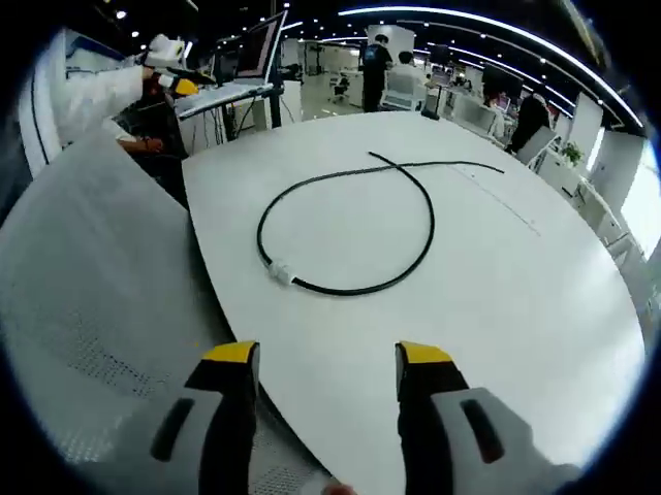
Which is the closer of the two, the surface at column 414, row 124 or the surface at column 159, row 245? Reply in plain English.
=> The surface at column 159, row 245.
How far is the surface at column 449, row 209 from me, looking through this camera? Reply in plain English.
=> It's roughly 13.0 in from the lens.
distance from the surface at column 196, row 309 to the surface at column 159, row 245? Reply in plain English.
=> Approximately 4.1 in.
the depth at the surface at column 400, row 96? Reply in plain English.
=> That's 84.1 in.
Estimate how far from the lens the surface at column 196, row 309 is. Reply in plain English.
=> Maybe 8.8 in.
